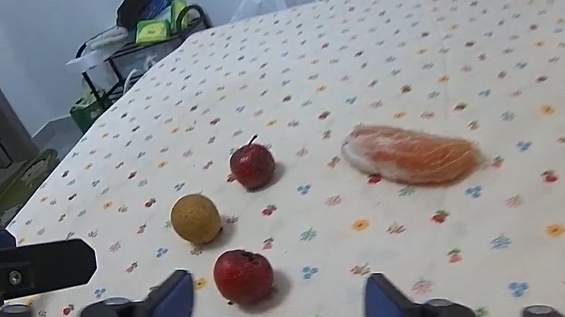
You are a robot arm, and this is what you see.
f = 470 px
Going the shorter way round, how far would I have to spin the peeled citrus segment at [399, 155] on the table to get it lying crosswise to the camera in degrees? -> 28
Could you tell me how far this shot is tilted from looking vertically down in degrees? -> 58
